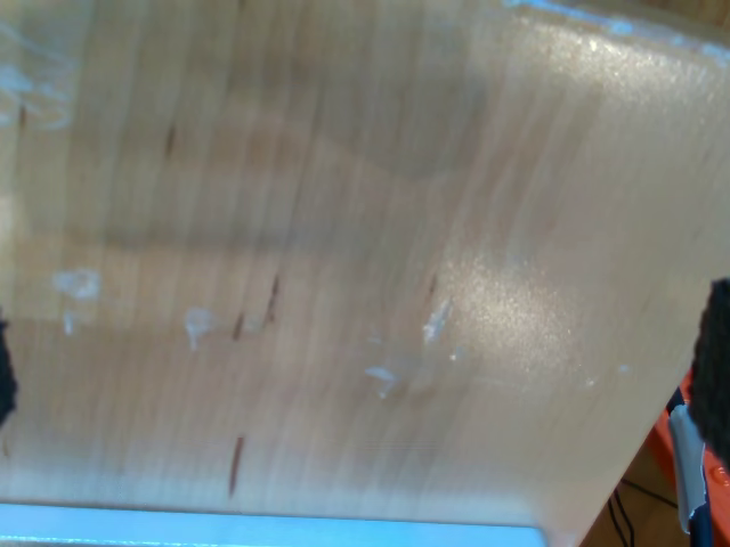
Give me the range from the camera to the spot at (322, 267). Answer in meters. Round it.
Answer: Roughly 0.11 m.
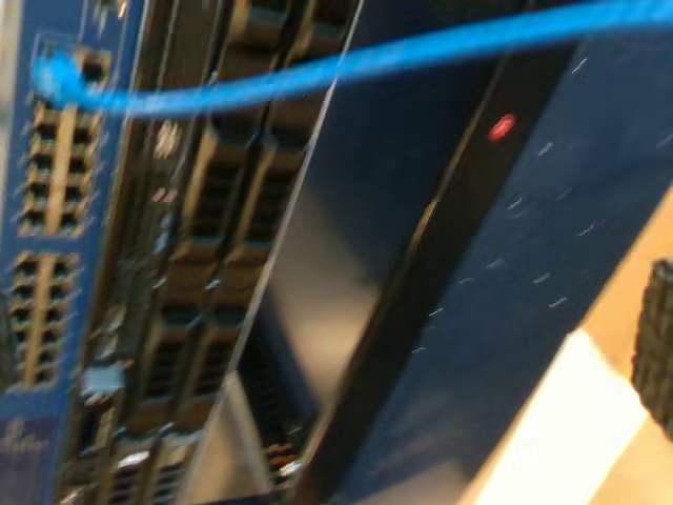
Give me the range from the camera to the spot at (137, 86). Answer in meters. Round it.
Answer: Roughly 0.27 m.
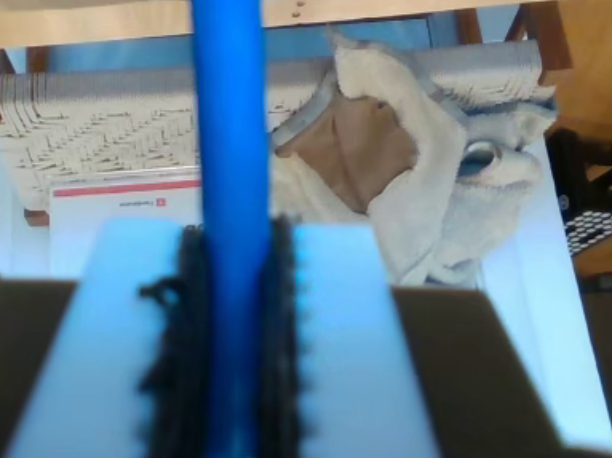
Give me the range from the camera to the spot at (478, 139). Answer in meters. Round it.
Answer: Roughly 1.49 m.
